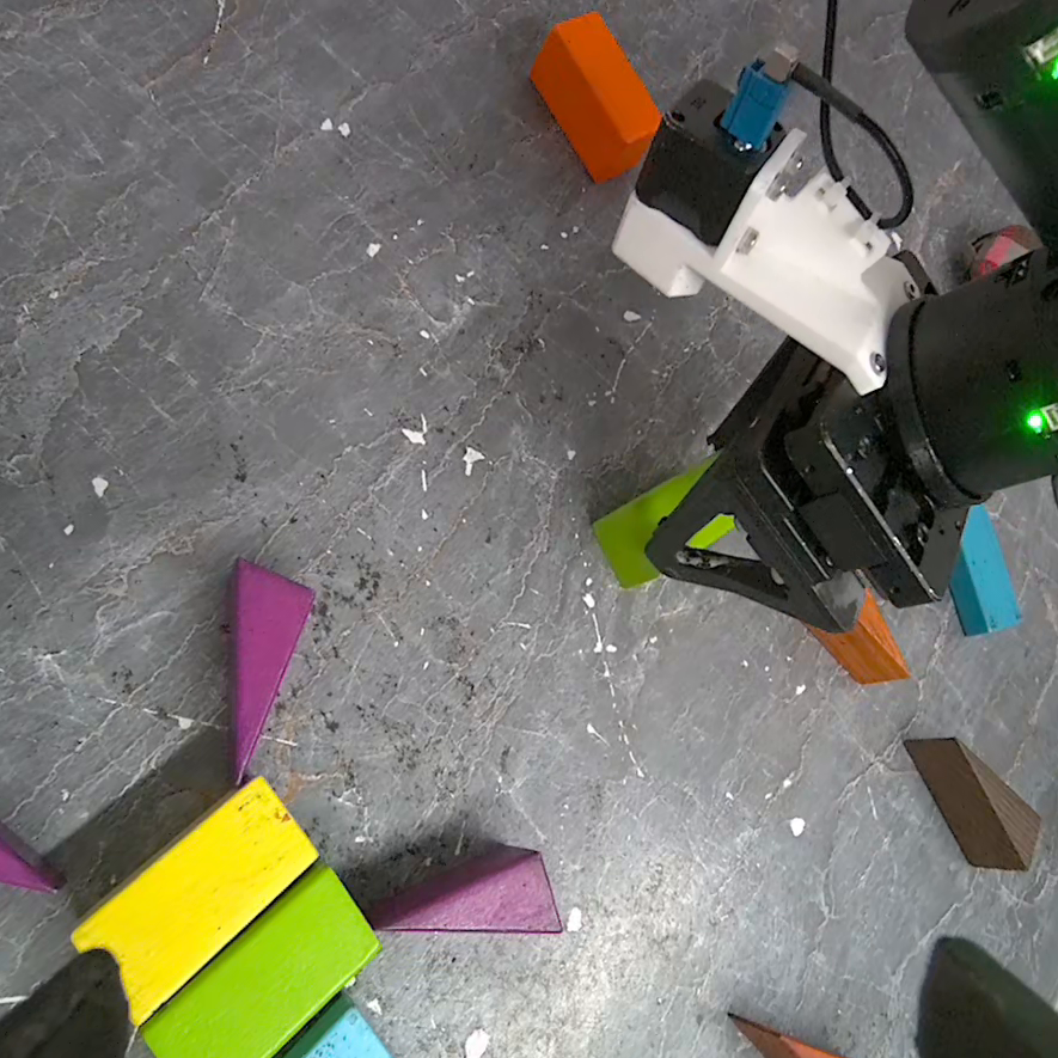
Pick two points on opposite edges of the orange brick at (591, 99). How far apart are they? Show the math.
True size ≈ 4.0 cm
Edge pixels: (557, 121), (636, 72)
Size in pixels = √((636 − 557)² + (121 − 72)²) = 93 px
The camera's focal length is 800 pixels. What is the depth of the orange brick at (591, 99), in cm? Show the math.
Distance = focal length × true size ÷ size in pixels = 800 × 4.0 ÷ 93 = 34.4 cm
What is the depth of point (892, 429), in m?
0.23
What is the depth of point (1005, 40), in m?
0.15
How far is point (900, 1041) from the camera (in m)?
0.34
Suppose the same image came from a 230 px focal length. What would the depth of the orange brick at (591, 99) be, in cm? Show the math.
Distance = focal length × true size ÷ size in pixels = 230 × 4.0 ÷ 93 = 9.9 cm
